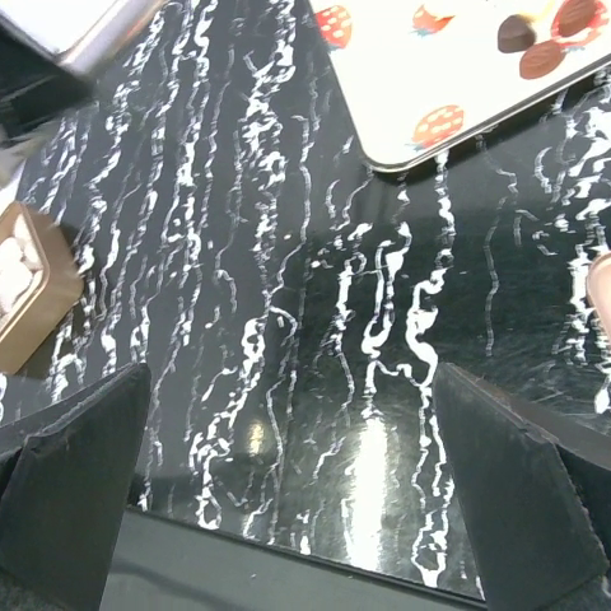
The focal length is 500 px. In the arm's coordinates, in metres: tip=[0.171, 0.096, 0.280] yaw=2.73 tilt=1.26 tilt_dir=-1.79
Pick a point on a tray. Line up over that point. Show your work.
Tray: at (427, 79)
Spot straight below the gripper: (483, 440)
Gap right in the image: about -0.005 m
Gap up in the image: about 0.332 m
Image right, in the arm's axes = (cos(yaw), sin(yaw)) = (cos(2.73), sin(2.73)) = (-0.916, 0.400)
Image up, in the arm's axes = (-sin(yaw), cos(yaw)) = (-0.400, -0.916)
Move = gap right * image right + gap up * image up = -0.005 * (-0.916, 0.400) + 0.332 * (-0.400, -0.916) = (-0.128, -0.306) m
Goal = tip + move = (0.171, 0.096) + (-0.128, -0.306) = (0.043, -0.210) m
Length of the move = sqrt((-0.128)^2 + (-0.306)^2) = 0.332 m
Already lined up (within 0.02 m)? 0.332 >= 0.02, so no
